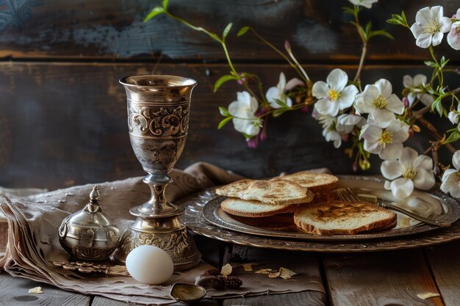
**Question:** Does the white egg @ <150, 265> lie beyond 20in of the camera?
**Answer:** yep

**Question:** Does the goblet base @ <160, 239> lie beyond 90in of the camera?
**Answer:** nope

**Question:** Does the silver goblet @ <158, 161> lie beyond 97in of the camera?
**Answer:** nope

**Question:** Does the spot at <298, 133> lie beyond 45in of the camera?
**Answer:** yep

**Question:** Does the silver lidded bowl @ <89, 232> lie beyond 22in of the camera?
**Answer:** yep

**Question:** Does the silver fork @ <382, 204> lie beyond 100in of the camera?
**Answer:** nope

